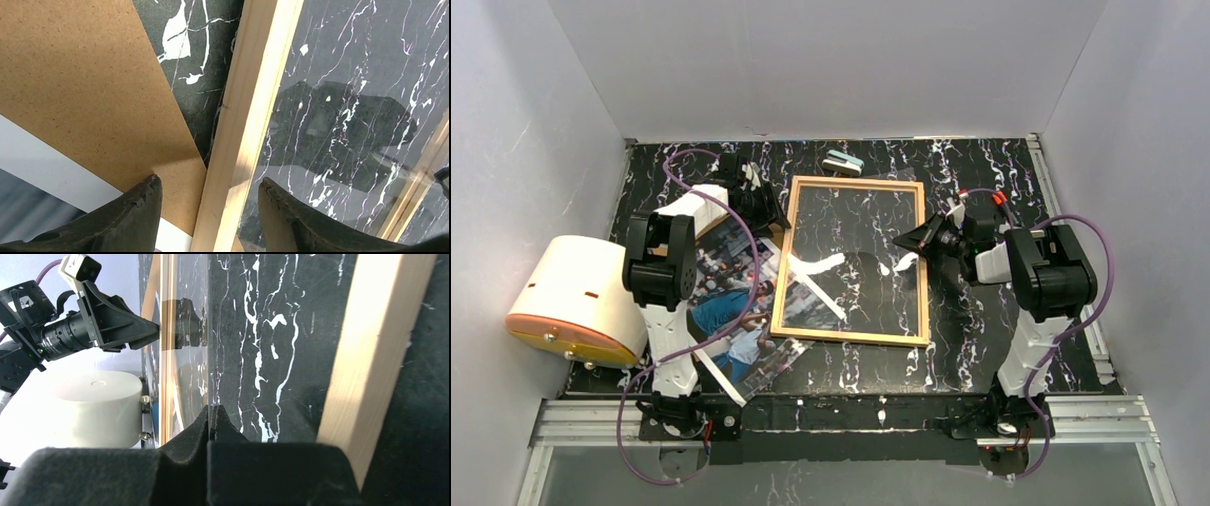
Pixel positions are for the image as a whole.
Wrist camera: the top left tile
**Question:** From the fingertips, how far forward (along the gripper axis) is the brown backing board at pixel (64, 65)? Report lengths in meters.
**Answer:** 0.005 meters.

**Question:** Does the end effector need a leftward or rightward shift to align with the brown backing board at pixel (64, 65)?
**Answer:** Left.

